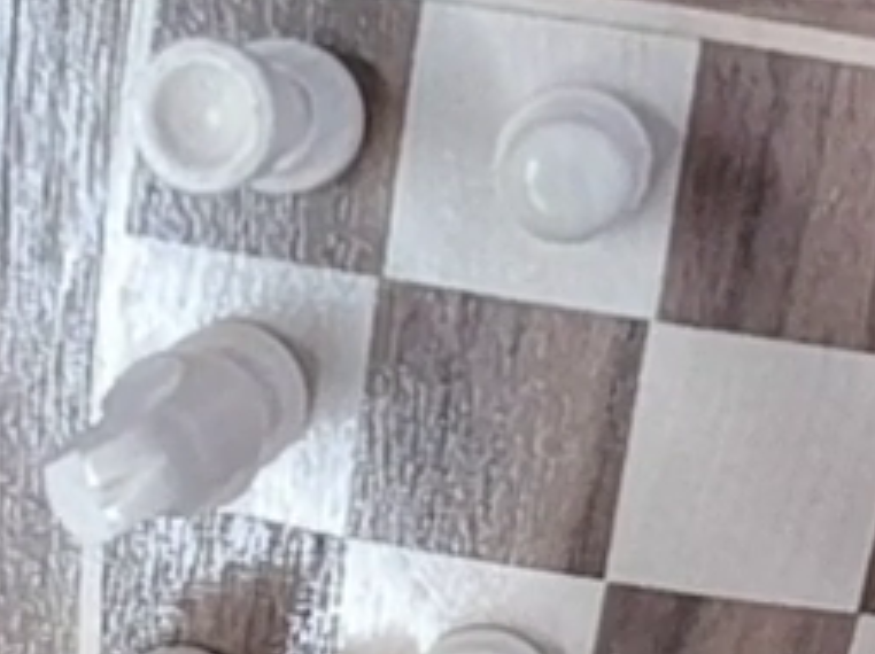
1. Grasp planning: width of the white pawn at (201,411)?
Around 1.6 cm.
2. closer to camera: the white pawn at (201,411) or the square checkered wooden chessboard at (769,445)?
The white pawn.
